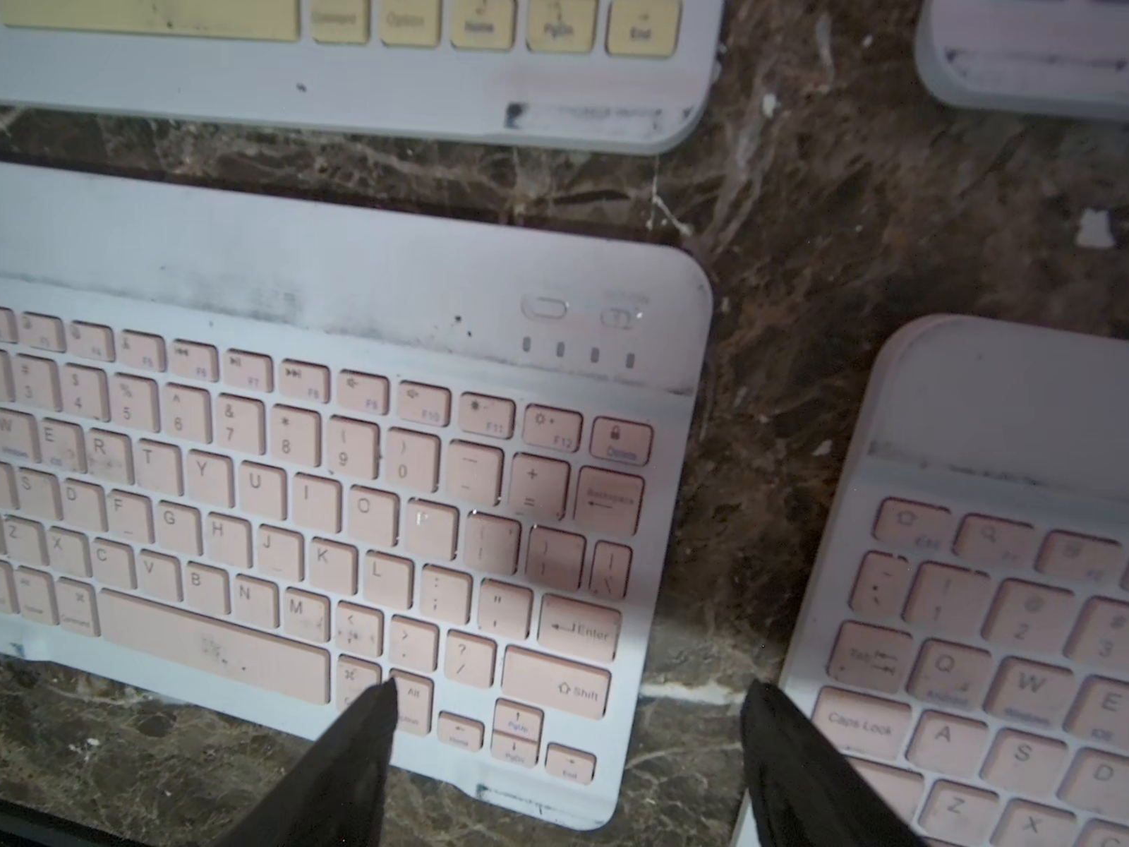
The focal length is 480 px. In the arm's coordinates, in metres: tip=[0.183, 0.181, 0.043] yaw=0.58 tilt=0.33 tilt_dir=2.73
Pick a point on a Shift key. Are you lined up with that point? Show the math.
Shift key: at (556, 683)
Going straight down, the gripper lands at: (592, 614)
Error right in the image ≈ -0.010 m
Error up in the image ≈ -0.020 m
Image right, in the arm's axes = (cos(yaw), sin(yaw)) = (cos(0.58), sin(0.58)) = (0.836, 0.548)
Image up, in the arm's axes = (-sin(yaw), cos(yaw)) = (-0.548, 0.836)
Move = error right × image right + error up × image up = -0.010 × (0.836, 0.548) + (-0.020) × (-0.548, 0.836) = (0.003, -0.022) m
New position = tip + move = (0.183, 0.181) + (0.003, -0.022) = (0.186, 0.159) m
Length of the move = √(0.003² + (-0.022)²) = 0.022 m
Lined up (within 0.02 m)? 0.022 ≥ 0.02, so no
